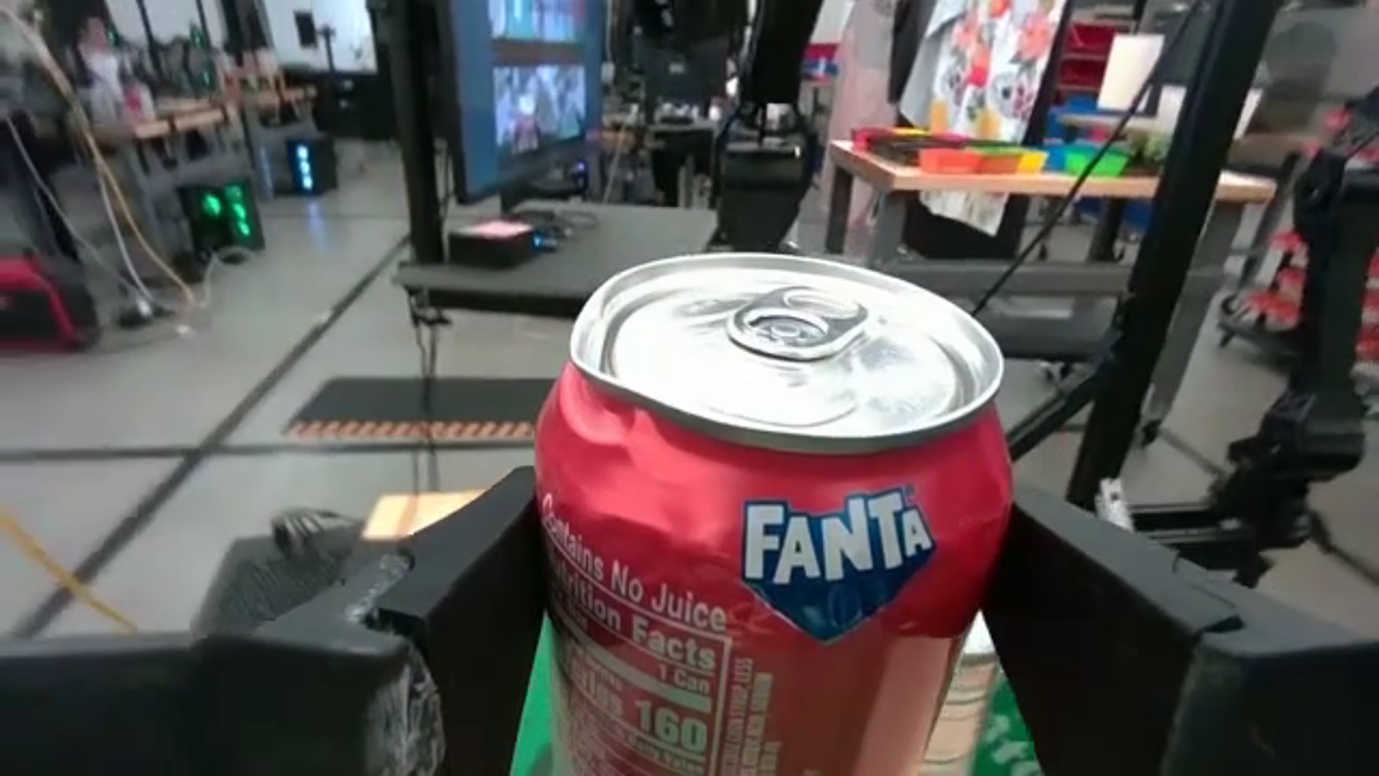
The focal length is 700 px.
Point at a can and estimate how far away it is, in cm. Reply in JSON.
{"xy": [772, 460], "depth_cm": 7.2}
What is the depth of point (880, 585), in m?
0.074
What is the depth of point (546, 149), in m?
1.236
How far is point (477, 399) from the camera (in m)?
2.830
